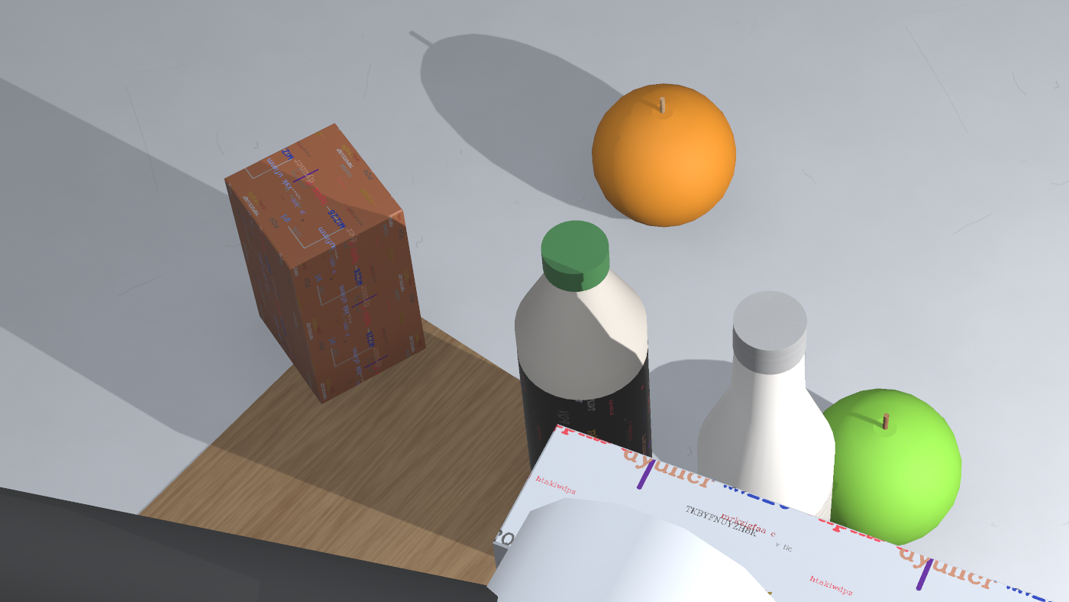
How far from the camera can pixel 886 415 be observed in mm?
1122

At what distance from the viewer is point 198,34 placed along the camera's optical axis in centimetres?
140.5

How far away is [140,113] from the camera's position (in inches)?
53.98

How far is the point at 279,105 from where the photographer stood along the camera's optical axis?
1368 millimetres

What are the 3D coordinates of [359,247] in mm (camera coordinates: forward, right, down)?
(1167, -85, -26)

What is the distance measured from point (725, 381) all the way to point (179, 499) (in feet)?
0.935

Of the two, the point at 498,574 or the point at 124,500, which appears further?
the point at 124,500

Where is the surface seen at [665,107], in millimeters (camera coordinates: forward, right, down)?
(1256, 69, -101)

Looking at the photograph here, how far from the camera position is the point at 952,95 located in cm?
134.2

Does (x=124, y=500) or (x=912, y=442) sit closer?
(x=912, y=442)

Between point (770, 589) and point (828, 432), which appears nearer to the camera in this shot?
point (770, 589)

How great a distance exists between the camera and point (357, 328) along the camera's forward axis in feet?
3.979

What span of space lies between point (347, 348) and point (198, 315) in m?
0.106

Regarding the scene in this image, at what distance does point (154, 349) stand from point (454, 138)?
20.9 cm

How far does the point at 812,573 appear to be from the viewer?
2.636ft

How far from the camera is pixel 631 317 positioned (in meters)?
1.088

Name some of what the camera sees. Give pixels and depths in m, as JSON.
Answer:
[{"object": "bottle", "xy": [582, 346], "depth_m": 1.078}]

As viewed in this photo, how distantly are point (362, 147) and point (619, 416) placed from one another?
29.9 cm
